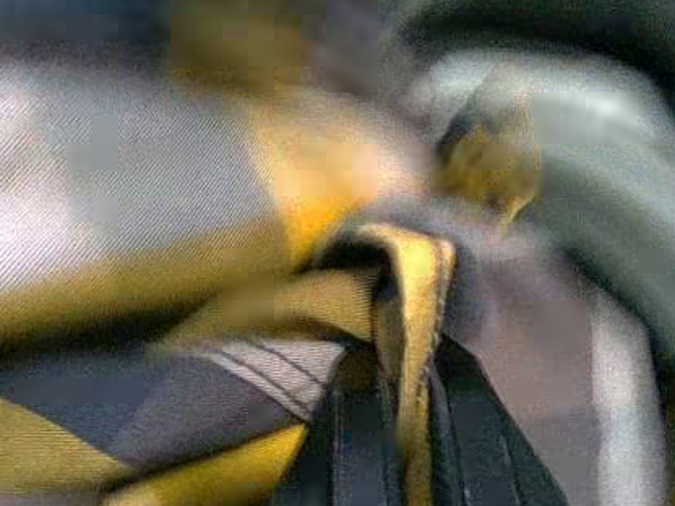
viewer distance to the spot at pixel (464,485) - 72 millimetres
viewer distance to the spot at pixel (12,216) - 86 millimetres
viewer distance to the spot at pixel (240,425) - 90 millimetres
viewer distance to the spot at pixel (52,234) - 87 millimetres
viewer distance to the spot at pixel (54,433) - 84 millimetres
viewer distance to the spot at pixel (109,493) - 88 millimetres
